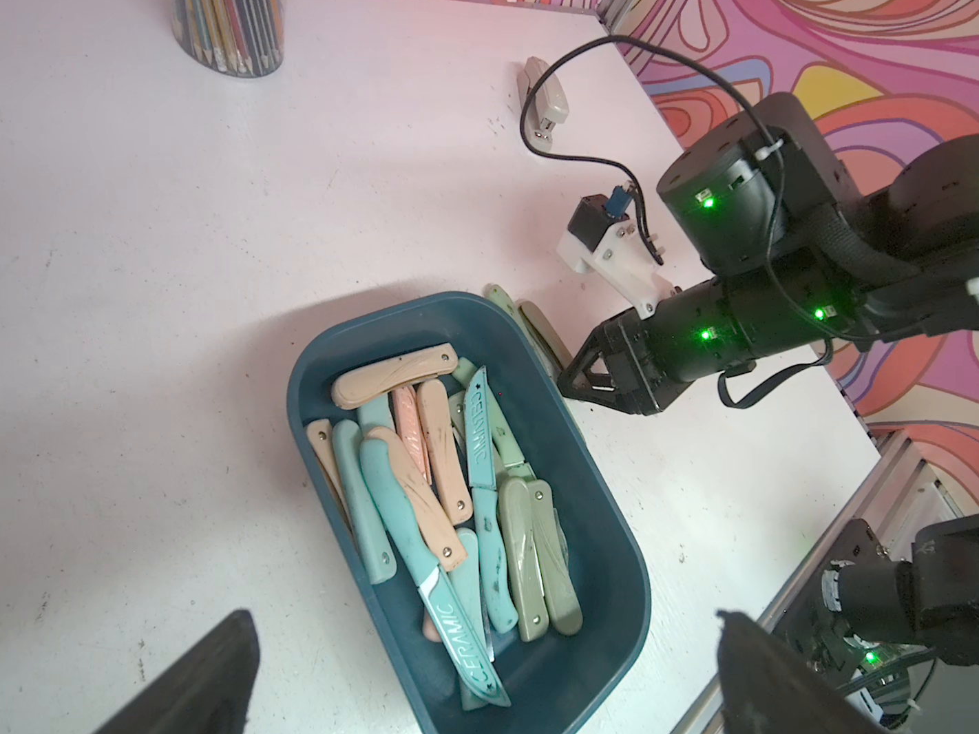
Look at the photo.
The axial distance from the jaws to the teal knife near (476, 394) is 23.4 centimetres.
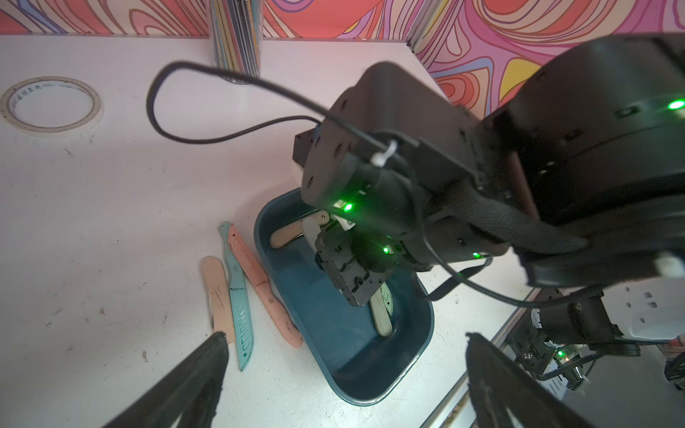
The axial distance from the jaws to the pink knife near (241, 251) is 18.6 centimetres.
